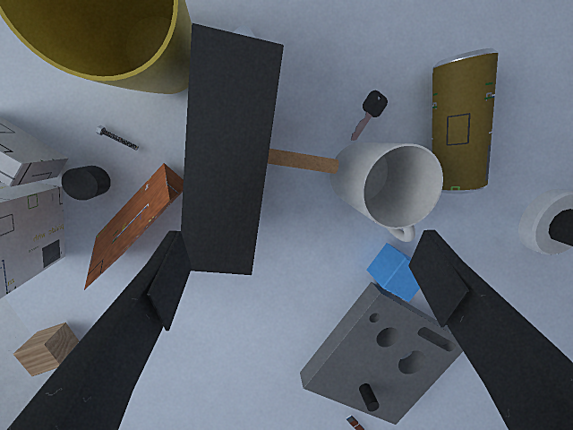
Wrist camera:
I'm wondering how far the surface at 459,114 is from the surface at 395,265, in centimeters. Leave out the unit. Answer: 16.9
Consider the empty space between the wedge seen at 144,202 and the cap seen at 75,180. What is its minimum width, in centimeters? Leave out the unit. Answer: 2.1
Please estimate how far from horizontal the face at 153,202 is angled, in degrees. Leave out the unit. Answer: 65
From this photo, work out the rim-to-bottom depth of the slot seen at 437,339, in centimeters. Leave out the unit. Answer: 1.2
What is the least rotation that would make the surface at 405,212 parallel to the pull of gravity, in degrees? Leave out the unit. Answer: 0
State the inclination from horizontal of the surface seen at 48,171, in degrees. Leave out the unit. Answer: 90
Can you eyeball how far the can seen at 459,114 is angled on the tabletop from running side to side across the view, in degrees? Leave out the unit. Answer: 80
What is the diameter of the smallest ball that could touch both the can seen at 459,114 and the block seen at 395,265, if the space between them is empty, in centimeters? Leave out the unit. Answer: 8.2
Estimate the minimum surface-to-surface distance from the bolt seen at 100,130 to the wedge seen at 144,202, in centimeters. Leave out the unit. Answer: 2.6
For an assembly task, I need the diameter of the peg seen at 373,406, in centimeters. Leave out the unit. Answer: 1.7
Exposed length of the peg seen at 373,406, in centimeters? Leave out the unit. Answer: 2.7
